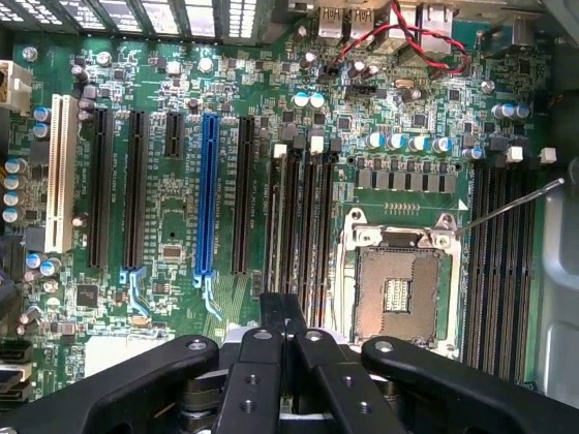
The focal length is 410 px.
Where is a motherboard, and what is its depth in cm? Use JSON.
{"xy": [189, 180], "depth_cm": 23.8}
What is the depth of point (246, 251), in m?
0.235
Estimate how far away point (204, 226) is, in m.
0.228
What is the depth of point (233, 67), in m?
0.238
